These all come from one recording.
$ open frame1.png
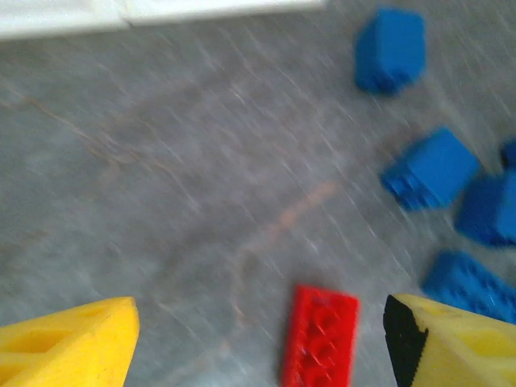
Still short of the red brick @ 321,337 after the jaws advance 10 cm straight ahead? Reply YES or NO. NO
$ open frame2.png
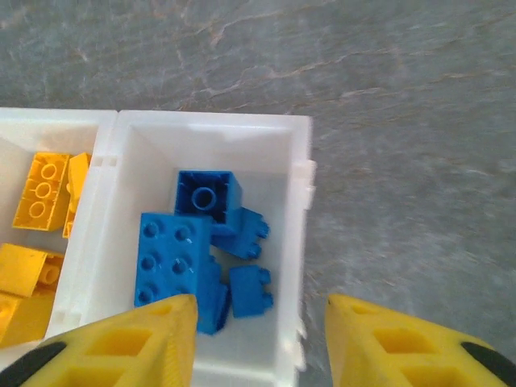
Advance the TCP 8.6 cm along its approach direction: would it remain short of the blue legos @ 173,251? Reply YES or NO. NO
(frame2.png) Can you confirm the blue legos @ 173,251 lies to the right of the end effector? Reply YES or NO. NO
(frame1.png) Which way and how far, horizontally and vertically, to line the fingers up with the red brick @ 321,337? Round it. 4 cm right; 7 cm down
